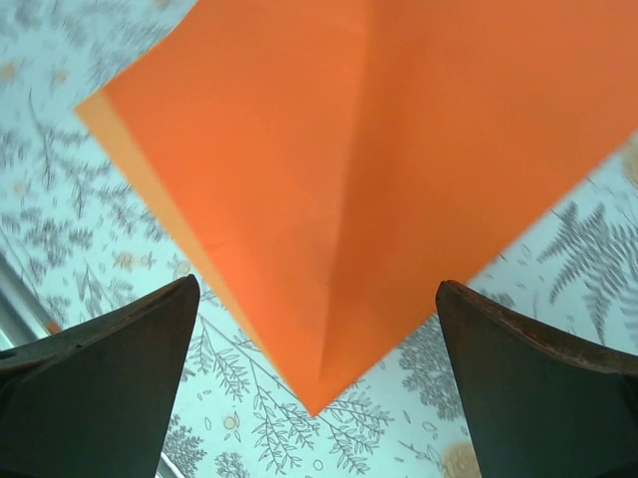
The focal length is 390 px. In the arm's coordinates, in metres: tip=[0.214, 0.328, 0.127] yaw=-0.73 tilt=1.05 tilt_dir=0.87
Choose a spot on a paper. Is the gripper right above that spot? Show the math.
Paper: pixel (349, 159)
Going straight down, the gripper lands at: (328, 297)
Offset right in the image ≈ 0.015 m
Offset up in the image ≈ 0.097 m
Image right, in the arm's axes = (cos(yaw), sin(yaw)) = (cos(-0.73), sin(-0.73)) = (0.745, -0.667)
Image up, in the arm's axes = (-sin(yaw), cos(yaw)) = (0.667, 0.745)
Move = offset right × image right + offset up × image up = 0.015 × (0.745, -0.667) + 0.097 × (0.667, 0.745) = (0.076, 0.062) m
Target = tip + move = (0.214, 0.328) + (0.076, 0.062) = (0.290, 0.390) m
Distance to move = √(0.076² + 0.062²) = 0.098 m
Lined up (within 0.02 m)? 0.098 ≥ 0.02, so no
